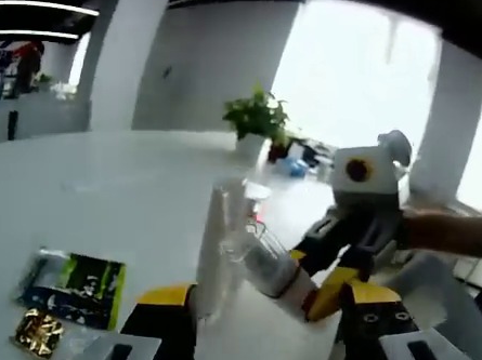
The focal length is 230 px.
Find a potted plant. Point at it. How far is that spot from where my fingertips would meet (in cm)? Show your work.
Where the fingertips would meet: pixel (257, 275), depth ~ 12.4 cm
Potted plant: pixel (257, 118), depth ~ 107.8 cm
Forward = object depth - fingertip depth = 107.8 - 12.4 = 95.4 cm
Right of the fingertips ~ -1.8 cm
Down from the fingertips ~ -38.4 cm
Distance = sqrt(forward**2 + right**2 + down**2) = sqrt(95.4**2 + (-1.8)**2 + (-38.4)**2) = 102.9 cm
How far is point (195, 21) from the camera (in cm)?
243.2
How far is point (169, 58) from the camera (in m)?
2.600
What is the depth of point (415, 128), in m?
1.991
